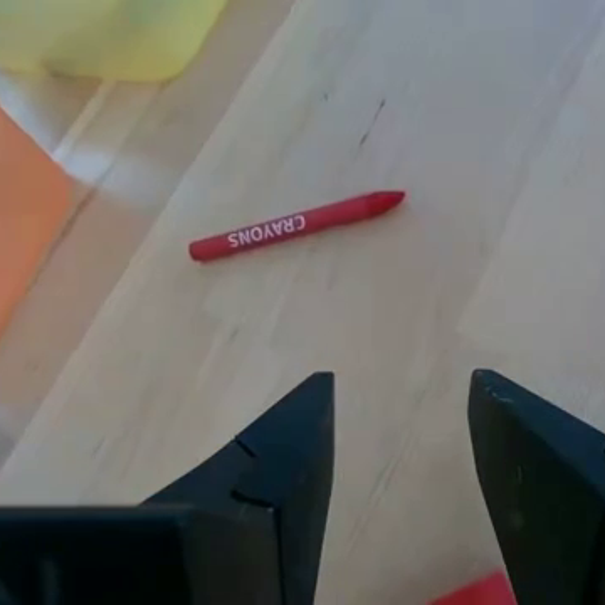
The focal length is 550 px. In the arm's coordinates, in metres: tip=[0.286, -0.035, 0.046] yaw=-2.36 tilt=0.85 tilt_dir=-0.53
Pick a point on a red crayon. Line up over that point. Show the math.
Red crayon: pixel (365, 207)
Spot straight below the gripper: (443, 459)
Gap right in the image: about -0.020 m
Gap up in the image: about 0.089 m
Image right, in the arm's axes = (cos(yaw), sin(yaw)) = (cos(-2.36), sin(-2.36)) = (-0.710, -0.704)
Image up, in the arm's axes = (-sin(yaw), cos(yaw)) = (0.704, -0.710)
Move = gap right * image right + gap up * image up = -0.020 * (-0.710, -0.704) + 0.089 * (0.704, -0.710) = (0.077, -0.049) m
Target = tip + move = (0.286, -0.035) + (0.077, -0.049) = (0.363, -0.084) m
Length of the move = sqrt(0.077^2 + (-0.049)^2) = 0.091 m
Already lined up (within 0.02 m)? 0.091 >= 0.02, so no
